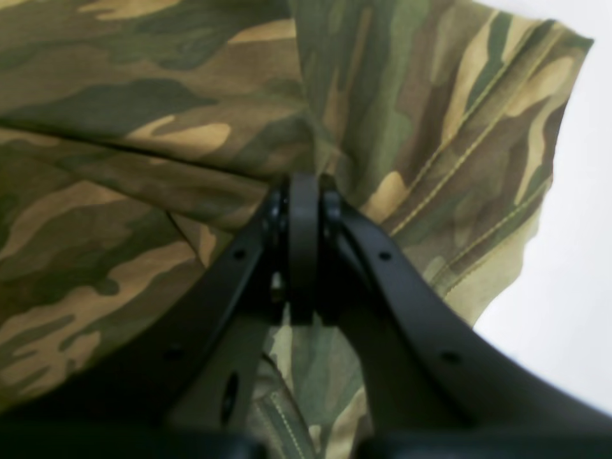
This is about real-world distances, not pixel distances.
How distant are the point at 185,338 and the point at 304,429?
0.356ft

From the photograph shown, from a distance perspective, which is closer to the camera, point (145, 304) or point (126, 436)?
point (126, 436)

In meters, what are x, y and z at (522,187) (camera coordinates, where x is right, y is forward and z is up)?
(0.084, 0.134, 0.016)

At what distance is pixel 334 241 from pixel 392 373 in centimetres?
3.5

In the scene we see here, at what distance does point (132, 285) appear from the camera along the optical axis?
0.14 meters

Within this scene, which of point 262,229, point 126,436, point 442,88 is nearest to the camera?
point 126,436

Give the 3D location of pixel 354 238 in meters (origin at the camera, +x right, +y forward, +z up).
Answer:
(0.012, 0.087, -0.002)

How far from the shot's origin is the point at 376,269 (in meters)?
0.08

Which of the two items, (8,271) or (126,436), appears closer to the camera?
(126,436)

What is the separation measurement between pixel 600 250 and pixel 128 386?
0.17 m

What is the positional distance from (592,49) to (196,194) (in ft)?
0.51

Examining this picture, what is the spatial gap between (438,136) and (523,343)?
97 millimetres

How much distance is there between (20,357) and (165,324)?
0.398 ft

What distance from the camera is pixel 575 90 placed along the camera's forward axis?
0.13 meters

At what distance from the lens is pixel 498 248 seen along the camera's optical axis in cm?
13.8

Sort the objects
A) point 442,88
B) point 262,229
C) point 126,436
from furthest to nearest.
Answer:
point 442,88 → point 262,229 → point 126,436

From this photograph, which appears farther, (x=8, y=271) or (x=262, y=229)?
(x=8, y=271)

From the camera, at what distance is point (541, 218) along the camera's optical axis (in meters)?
0.14

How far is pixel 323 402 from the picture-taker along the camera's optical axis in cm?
14.4

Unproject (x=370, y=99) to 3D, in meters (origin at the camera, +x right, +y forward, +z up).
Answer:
(0.024, 0.127, 0.047)

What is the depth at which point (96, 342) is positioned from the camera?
0.14m

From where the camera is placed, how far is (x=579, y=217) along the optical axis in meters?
0.14

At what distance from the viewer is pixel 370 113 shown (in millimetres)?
127
